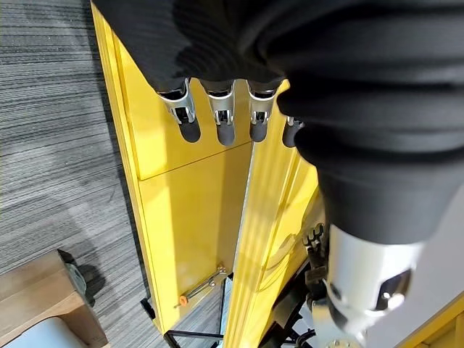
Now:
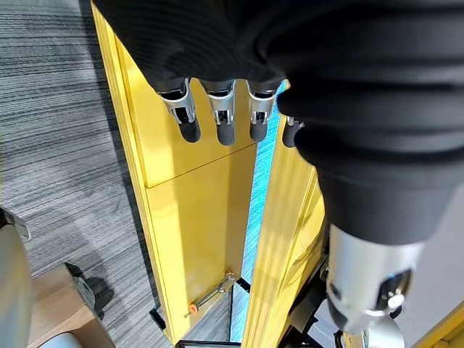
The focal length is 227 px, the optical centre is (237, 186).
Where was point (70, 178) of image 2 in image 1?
[65, 167]
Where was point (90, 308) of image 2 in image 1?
[80, 294]
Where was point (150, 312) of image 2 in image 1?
[141, 302]
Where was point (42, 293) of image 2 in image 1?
[34, 277]
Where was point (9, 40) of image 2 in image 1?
[9, 28]
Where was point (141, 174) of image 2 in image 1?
[134, 166]
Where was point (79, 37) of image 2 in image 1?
[79, 28]
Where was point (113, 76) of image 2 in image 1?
[108, 68]
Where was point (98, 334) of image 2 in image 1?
[87, 320]
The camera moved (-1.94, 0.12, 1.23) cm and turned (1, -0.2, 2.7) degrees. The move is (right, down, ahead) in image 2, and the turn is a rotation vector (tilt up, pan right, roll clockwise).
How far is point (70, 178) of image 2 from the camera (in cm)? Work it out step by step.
Match in image 1: (65, 167)
Lens distortion: small
Without the rotation = (65, 167) rotated by (-1, 0.2, -2.7) degrees = (66, 179)
Shift in x = 66 - 70 = -4 px, too small to triangulate
Estimated depth: about 57.1 cm
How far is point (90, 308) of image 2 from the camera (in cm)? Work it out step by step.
Match in image 1: (80, 294)
Lens distortion: small
Without the rotation = (80, 294) rotated by (-1, 0.2, -2.7) degrees = (85, 306)
Shift in x = 85 - 90 = -5 px, too small to triangulate
Estimated depth: about 56.3 cm
